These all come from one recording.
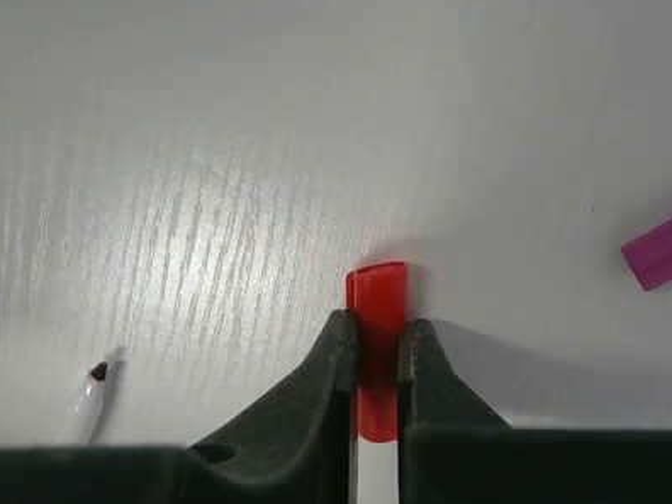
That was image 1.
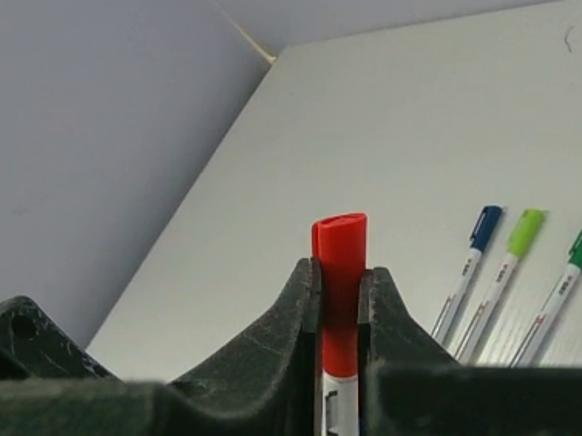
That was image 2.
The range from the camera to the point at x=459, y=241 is 0.48 m.
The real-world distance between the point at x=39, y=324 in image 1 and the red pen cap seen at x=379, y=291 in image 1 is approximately 0.08 m.
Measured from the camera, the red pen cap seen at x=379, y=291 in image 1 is 0.14 m away.
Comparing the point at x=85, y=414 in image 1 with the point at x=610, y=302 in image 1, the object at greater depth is the point at x=85, y=414 in image 1.
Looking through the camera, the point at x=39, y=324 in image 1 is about 0.17 m away.
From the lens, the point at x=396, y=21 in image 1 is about 0.13 m away.
